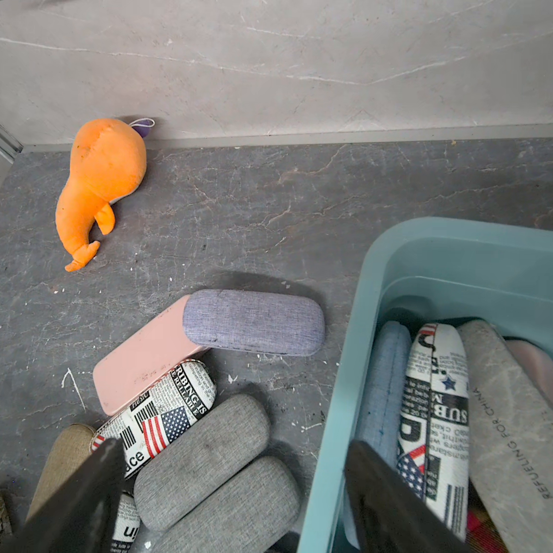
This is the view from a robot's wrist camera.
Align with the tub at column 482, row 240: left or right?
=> right
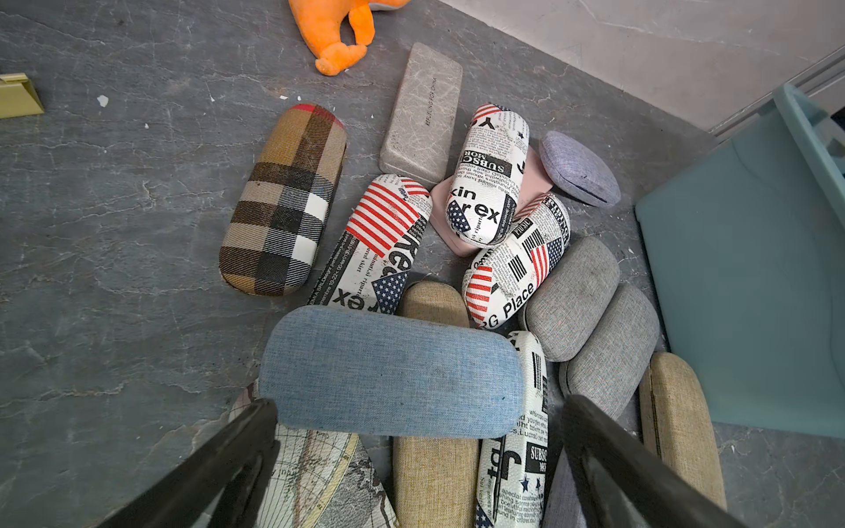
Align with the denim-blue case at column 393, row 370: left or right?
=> left
